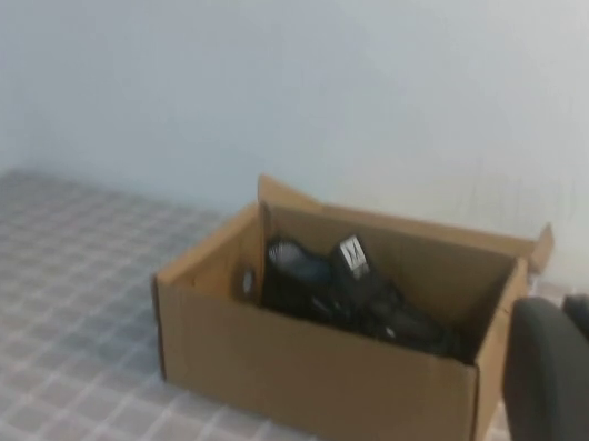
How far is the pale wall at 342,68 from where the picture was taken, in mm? The depth is 868 mm.
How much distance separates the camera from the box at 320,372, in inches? About 23.8 in from the camera.
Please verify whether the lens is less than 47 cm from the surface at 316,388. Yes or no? no
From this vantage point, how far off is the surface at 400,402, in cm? Looks like 57.2 cm.
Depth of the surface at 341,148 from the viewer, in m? It's about 0.919 m away.
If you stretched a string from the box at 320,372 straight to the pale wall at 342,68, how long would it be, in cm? About 42.9 cm, straight-line.
